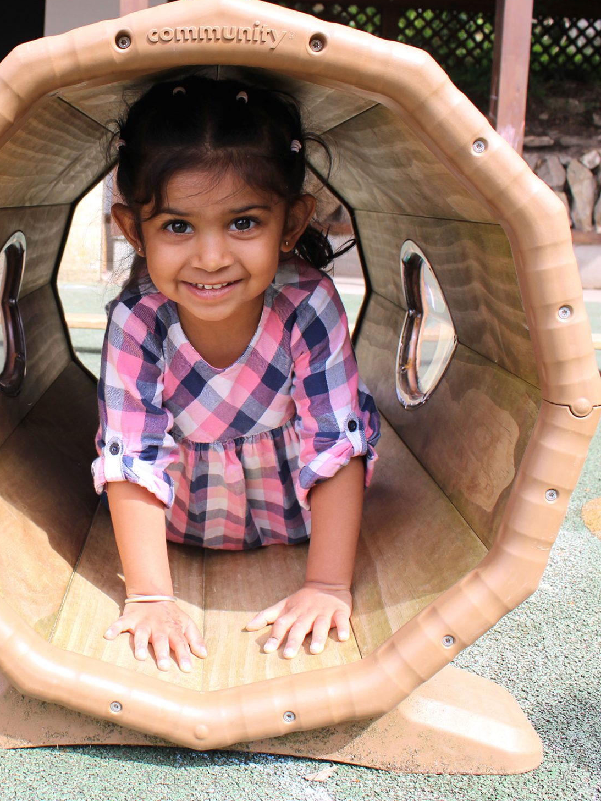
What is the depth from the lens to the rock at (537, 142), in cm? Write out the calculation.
Edge pixels: (523, 141), (554, 141)
Actual span across the view ≈ 37.5 cm
Span in the image = 554 − 523 = 31 px
Focal length ≈ 860 px
Depth = focal length × actual span ÷ span in the image = 860 × 37.5 ÷ 31 = 1040.3 cm
